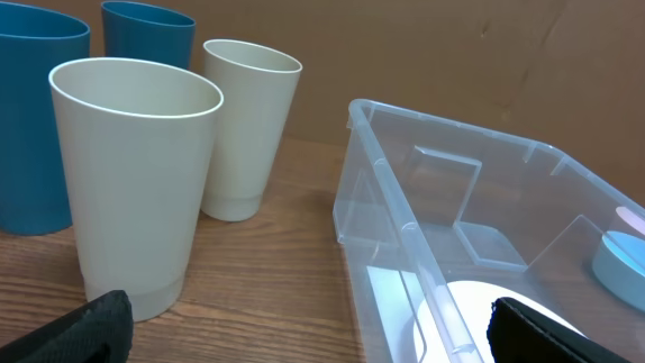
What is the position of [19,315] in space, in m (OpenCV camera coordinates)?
(-0.204, 0.090, 0.239)

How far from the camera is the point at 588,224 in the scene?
395 millimetres

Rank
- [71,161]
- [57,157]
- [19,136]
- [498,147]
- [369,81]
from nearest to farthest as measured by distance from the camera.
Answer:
1. [71,161]
2. [19,136]
3. [57,157]
4. [498,147]
5. [369,81]

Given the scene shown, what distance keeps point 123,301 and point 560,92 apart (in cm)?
71.0

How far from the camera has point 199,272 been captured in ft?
1.03

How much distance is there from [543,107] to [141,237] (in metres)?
0.65

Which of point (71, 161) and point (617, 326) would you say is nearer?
point (71, 161)

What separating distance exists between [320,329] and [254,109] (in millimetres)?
192

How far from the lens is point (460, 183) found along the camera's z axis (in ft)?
1.51

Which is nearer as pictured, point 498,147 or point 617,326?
point 617,326

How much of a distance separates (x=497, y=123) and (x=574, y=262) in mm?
301

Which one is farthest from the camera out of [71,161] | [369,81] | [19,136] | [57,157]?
[369,81]

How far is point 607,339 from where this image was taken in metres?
0.35

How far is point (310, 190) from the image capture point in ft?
1.58

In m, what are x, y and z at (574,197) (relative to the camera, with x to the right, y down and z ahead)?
(0.284, 0.018, 0.415)

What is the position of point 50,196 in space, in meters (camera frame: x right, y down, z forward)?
(-0.221, 0.012, 0.288)

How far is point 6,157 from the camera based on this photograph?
0.26 m

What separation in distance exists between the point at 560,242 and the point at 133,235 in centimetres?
43.9

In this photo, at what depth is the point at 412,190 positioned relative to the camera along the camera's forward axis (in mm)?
458

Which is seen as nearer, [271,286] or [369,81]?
[271,286]

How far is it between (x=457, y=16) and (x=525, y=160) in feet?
0.79

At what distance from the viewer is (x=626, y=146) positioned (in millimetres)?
671

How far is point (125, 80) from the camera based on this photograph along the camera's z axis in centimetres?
23.4
